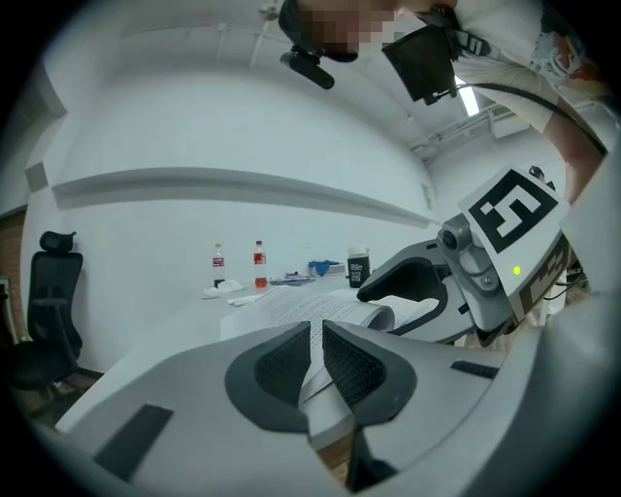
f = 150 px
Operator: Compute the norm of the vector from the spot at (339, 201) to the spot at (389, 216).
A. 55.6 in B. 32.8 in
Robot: B. 32.8 in
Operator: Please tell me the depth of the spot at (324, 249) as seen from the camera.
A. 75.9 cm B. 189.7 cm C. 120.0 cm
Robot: C. 120.0 cm
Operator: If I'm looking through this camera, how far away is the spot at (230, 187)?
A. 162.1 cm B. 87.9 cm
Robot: B. 87.9 cm
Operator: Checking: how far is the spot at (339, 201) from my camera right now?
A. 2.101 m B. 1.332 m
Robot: B. 1.332 m
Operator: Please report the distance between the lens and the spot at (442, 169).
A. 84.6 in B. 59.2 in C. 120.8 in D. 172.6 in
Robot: A. 84.6 in
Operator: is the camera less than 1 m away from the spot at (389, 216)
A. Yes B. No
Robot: B. No
